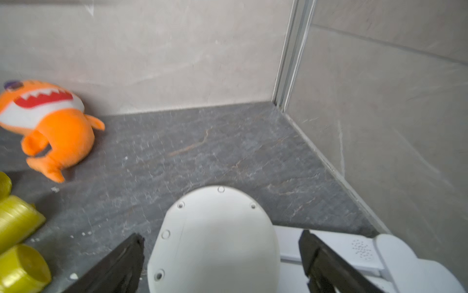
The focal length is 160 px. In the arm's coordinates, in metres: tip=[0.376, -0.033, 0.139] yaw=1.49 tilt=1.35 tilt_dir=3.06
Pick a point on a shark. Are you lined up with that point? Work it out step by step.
Shark: at (58, 131)
Spot straight below the gripper: (224, 281)
Error right in the image ≈ -0.287 m
Error up in the image ≈ 0.186 m
Image right, in the arm's axes = (cos(yaw), sin(yaw)) = (cos(1.49), sin(1.49)) = (0.081, 0.997)
Image up, in the arm's axes = (-sin(yaw), cos(yaw)) = (-0.997, 0.081)
Move = error right · image right + error up · image up = -0.287 · (0.081, 0.997) + 0.186 · (-0.997, 0.081) = (-0.209, -0.271) m
New position = tip + move = (0.376, -0.033) + (-0.209, -0.271) = (0.167, -0.304) m
Length of the move = √((-0.209)² + (-0.271)²) = 0.342 m
Lined up (within 0.02 m)? 0.342 ≥ 0.02, so no
